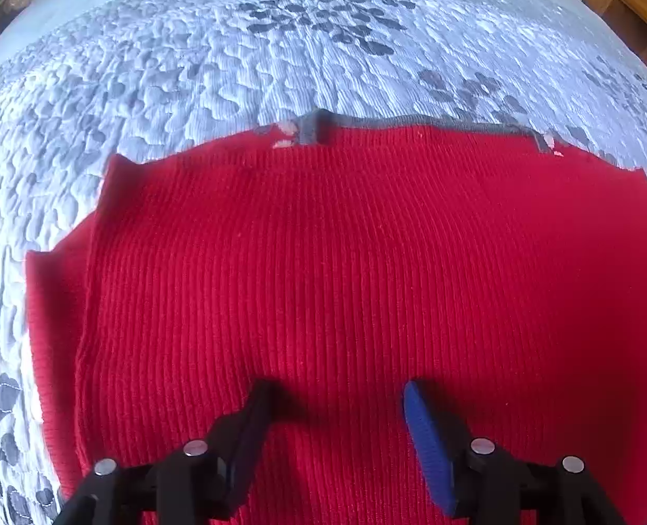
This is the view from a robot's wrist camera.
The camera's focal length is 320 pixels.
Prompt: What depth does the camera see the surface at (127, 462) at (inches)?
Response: Close to 3.8 inches.

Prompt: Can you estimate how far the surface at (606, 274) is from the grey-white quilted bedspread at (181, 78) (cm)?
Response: They're about 34.1 centimetres apart.

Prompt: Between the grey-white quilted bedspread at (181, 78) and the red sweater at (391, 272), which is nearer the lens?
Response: The red sweater is the nearer one.

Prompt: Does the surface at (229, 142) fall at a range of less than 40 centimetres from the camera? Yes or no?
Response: Yes

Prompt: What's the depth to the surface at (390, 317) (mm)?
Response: Close to 125 millimetres.

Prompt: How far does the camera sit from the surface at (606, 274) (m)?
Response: Close to 0.134 metres.

